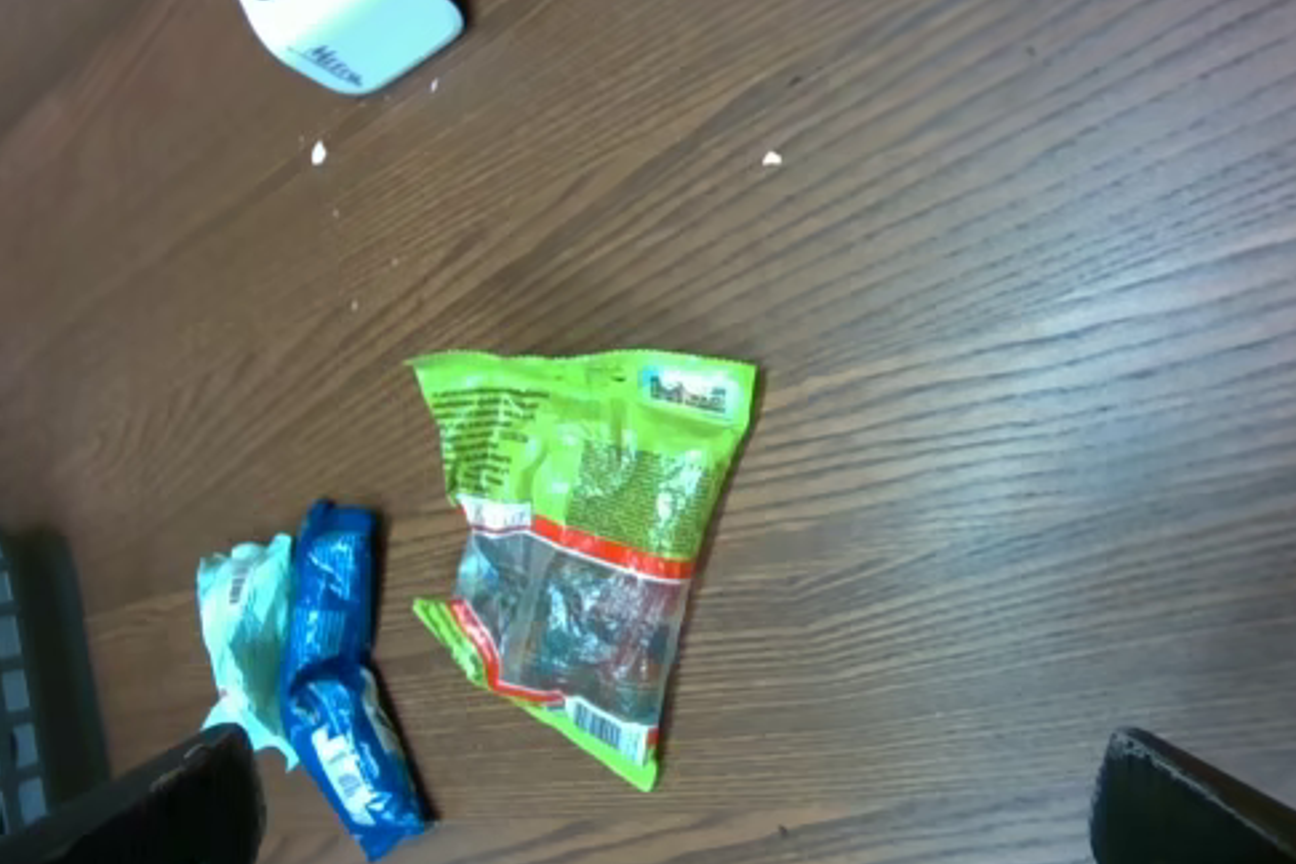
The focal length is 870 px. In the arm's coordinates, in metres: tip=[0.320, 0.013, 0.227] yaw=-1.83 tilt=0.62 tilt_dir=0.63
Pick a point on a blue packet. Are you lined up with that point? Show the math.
Blue packet: at (340, 729)
Where the gripper would land if it went straight down: (1004, 530)
Error right in the picture: about -0.316 m
Error up in the picture: about -0.124 m
Picture right, in the arm's axes = (cos(yaw), sin(yaw)) = (cos(-1.83), sin(-1.83)) = (-0.256, -0.967)
Picture up, in the arm's axes = (-sin(yaw), cos(yaw)) = (0.967, -0.256)
Move = error right * picture right + error up * picture up = -0.316 * (-0.256, -0.967) + (-0.124) * (0.967, -0.256) = (-0.039, 0.337) m
Target = tip + move = (0.320, 0.013) + (-0.039, 0.337) = (0.281, 0.350) m
Distance to move = sqrt((-0.039)^2 + 0.337^2) = 0.339 m
Lined up (within 0.02 m)? 0.339 >= 0.02, so no
